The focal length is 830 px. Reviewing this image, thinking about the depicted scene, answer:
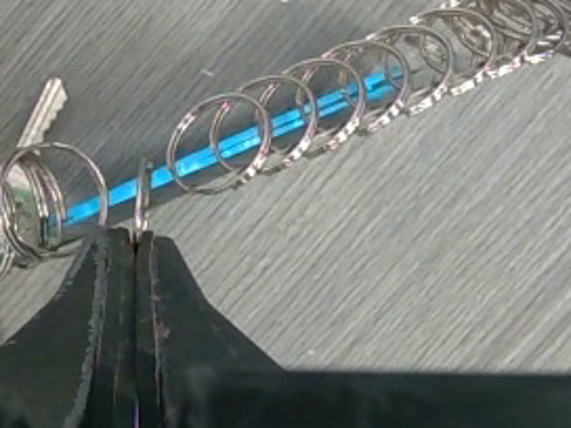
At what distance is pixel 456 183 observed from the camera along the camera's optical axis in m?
0.292

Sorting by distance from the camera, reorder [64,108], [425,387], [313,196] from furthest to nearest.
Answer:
[313,196]
[64,108]
[425,387]

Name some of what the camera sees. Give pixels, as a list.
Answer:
- keyring (318, 99)

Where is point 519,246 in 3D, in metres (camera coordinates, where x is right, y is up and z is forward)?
(0.079, -0.010, 0.300)

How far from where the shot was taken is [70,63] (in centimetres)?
26.1

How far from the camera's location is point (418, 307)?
0.978 feet

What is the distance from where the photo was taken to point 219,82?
0.271 metres

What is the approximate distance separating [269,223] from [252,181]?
0.052ft

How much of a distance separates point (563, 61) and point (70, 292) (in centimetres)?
23.1

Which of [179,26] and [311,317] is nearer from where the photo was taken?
[179,26]

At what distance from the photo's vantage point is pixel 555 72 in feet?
0.954

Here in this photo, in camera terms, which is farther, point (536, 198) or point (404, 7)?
point (536, 198)

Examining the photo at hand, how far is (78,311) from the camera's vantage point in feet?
0.317

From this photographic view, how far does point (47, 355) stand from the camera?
0.273 ft

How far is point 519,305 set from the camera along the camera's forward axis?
0.304 m

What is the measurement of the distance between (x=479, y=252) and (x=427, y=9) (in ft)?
0.279

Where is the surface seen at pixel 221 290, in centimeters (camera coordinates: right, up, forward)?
(-2.2, -2.6, 28.5)
